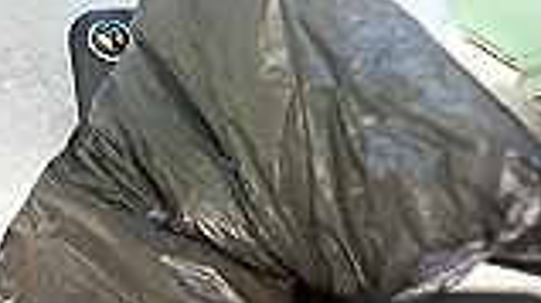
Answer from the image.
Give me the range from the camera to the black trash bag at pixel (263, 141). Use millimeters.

132 mm.

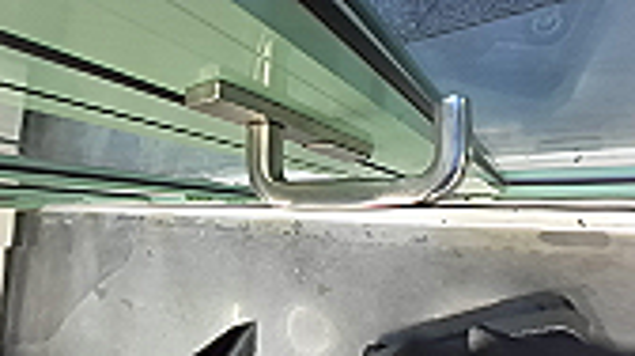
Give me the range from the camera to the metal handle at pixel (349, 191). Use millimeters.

171 mm.

